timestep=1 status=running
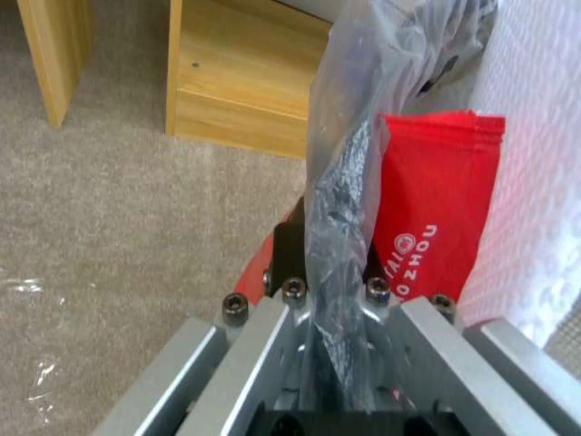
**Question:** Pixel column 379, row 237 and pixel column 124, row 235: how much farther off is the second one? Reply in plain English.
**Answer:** Compared with pixel column 379, row 237, pixel column 124, row 235 is farther from the lens by 349 millimeters.

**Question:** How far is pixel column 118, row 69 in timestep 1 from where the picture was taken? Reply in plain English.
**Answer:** Along the camera's viewing axis, pixel column 118, row 69 in timestep 1 is 643 millimeters out.

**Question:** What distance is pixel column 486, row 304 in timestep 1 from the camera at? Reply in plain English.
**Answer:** From the lens, pixel column 486, row 304 in timestep 1 is about 113 millimeters away.

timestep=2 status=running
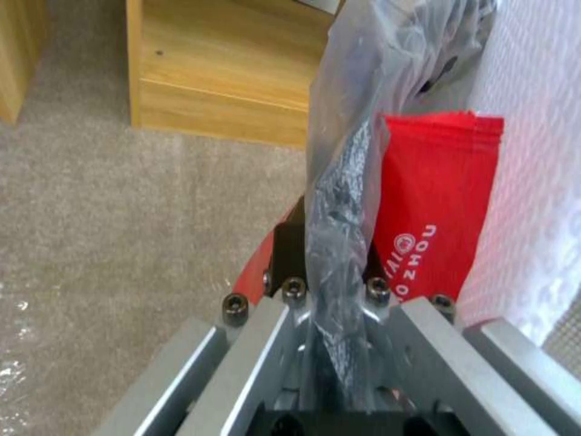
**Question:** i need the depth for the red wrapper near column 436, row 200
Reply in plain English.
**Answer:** The estimated depth of the red wrapper near column 436, row 200 from the camera is 123 millimeters.

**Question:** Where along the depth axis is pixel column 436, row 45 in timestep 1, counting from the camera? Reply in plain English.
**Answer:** Looking through the camera, pixel column 436, row 45 in timestep 1 is about 128 millimeters away.

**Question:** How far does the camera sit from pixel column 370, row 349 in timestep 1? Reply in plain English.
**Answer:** The distance between the lens and pixel column 370, row 349 in timestep 1 is 91 millimeters.

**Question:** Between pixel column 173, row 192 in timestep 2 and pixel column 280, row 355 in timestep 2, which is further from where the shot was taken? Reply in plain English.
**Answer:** As for pixel column 280, row 355 in timestep 2 and pixel column 173, row 192 in timestep 2, the farther away is pixel column 173, row 192 in timestep 2.

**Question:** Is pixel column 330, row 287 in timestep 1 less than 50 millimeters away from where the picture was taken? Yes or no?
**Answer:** no

